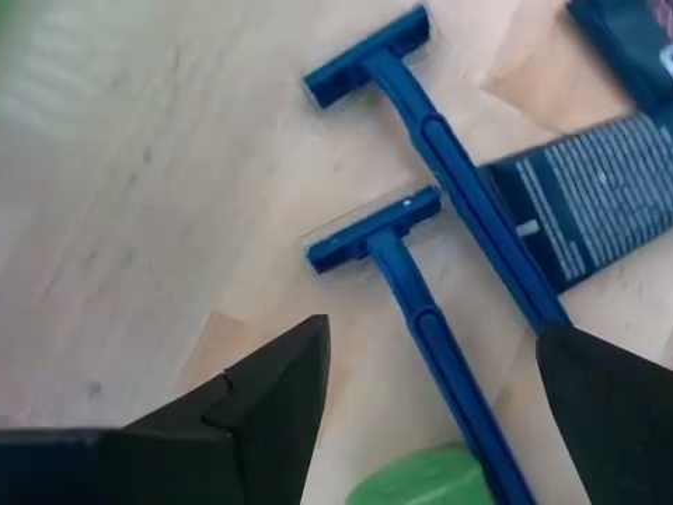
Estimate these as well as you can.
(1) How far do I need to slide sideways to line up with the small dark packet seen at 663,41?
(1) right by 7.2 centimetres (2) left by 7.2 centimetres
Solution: (1) right by 7.2 centimetres
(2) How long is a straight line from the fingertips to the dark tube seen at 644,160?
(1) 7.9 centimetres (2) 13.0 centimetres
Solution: (1) 7.9 centimetres
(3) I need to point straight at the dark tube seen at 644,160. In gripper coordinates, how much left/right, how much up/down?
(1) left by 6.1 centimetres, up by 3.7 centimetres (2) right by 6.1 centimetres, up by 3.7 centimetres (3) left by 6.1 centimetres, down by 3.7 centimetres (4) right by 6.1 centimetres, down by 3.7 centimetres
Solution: (2) right by 6.1 centimetres, up by 3.7 centimetres
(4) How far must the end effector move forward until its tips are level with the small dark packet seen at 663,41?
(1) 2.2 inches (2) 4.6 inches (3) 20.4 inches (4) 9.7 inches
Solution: (1) 2.2 inches
